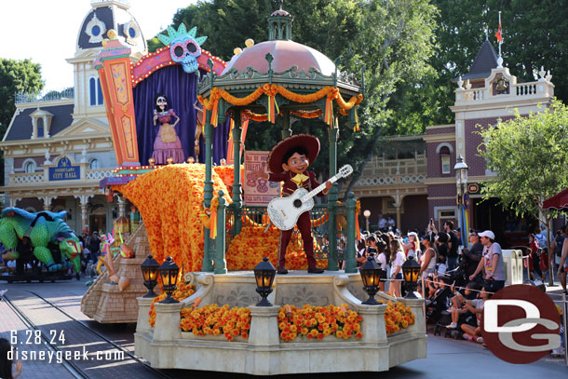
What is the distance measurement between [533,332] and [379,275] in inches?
102

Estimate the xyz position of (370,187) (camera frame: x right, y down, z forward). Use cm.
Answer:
(494, -11, 4084)

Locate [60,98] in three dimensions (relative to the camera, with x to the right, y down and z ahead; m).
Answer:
(-15.34, -6.25, 48.78)

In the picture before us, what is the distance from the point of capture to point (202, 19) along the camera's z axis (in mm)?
33156

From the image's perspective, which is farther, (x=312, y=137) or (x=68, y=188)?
(x=68, y=188)

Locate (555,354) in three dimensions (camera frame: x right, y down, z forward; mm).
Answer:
(3943, 2394, 10344)

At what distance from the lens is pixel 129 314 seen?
13781mm

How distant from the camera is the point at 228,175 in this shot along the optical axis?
13.2 meters

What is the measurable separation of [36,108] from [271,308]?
142 ft

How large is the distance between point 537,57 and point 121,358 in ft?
123

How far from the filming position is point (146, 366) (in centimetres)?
1016

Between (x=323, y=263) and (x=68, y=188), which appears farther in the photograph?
(x=68, y=188)

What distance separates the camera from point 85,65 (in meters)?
44.6

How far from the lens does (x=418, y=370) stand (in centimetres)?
978

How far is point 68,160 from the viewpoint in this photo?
137ft

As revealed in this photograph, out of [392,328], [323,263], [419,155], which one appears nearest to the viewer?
[392,328]

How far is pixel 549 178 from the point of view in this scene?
23.6 meters

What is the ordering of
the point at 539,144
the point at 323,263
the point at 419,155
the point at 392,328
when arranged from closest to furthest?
the point at 392,328 → the point at 323,263 → the point at 539,144 → the point at 419,155

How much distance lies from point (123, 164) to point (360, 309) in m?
9.25

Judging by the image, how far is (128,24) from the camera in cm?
4391

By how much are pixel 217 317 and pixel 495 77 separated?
29.4 m

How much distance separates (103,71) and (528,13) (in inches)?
1261

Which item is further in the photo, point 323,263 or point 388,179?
point 388,179
